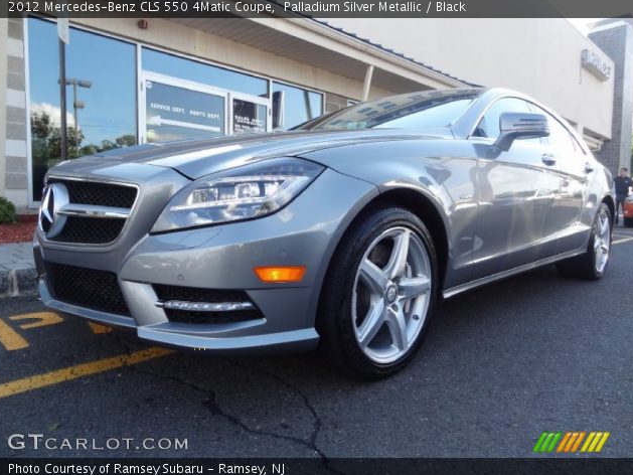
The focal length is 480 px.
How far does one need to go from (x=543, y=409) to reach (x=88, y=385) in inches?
74.4

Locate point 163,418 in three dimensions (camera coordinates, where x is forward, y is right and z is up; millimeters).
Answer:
(1780, -572, -675)

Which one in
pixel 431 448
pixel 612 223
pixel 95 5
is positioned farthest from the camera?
pixel 95 5

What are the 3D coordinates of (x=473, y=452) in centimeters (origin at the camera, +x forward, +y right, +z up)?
(163, 54, -73)

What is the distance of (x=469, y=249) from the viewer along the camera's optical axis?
2532 mm

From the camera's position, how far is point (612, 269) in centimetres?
502

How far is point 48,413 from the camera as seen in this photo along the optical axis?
1797mm

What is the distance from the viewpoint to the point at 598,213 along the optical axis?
4.19 m

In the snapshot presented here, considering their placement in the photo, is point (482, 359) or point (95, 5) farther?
point (95, 5)

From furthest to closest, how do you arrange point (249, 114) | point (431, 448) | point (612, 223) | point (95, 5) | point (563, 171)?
1. point (249, 114)
2. point (95, 5)
3. point (612, 223)
4. point (563, 171)
5. point (431, 448)

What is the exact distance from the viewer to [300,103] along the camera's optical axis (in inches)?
363

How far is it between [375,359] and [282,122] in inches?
291

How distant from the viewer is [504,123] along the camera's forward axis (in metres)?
2.63

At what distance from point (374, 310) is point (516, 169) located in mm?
1440

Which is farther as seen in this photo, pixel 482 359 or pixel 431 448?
pixel 482 359

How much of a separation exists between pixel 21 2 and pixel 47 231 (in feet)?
16.7

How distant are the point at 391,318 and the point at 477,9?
46.0ft

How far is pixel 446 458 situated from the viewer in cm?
160

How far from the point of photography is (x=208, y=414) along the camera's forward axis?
5.97ft

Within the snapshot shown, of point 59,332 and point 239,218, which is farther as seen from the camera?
point 59,332

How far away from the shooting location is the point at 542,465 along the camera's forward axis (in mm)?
1579

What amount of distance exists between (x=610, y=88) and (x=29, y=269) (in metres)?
29.9

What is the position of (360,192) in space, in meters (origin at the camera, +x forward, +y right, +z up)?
(1.92, 0.18, 0.18)
